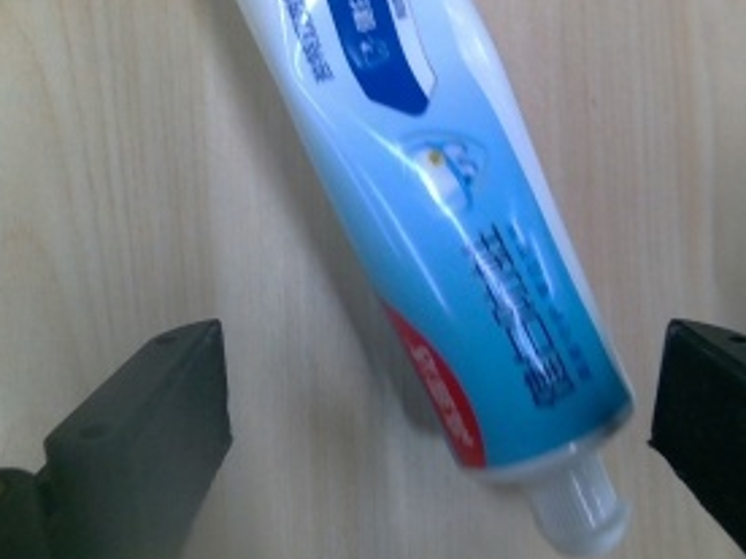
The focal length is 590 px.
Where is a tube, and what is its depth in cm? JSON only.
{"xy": [452, 249], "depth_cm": 9.9}
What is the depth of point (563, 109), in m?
0.140
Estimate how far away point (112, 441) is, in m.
0.062
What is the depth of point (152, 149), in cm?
12.2
